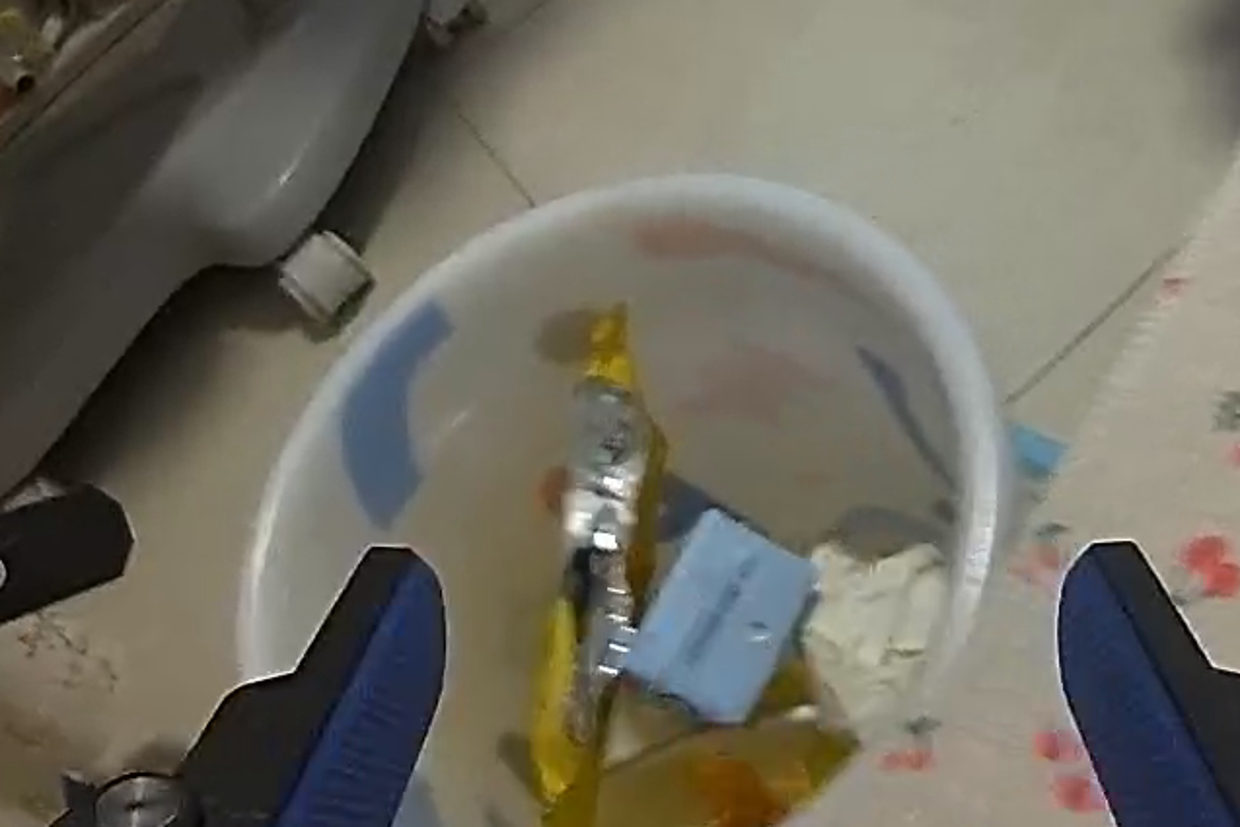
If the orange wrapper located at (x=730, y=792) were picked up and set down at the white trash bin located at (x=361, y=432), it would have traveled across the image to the left.
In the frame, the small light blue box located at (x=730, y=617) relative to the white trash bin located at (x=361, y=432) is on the right.
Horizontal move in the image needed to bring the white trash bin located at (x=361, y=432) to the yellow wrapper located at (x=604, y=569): right.
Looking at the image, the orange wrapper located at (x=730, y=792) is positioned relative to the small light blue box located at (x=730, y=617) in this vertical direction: down.
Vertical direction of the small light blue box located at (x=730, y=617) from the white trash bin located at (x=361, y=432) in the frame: down
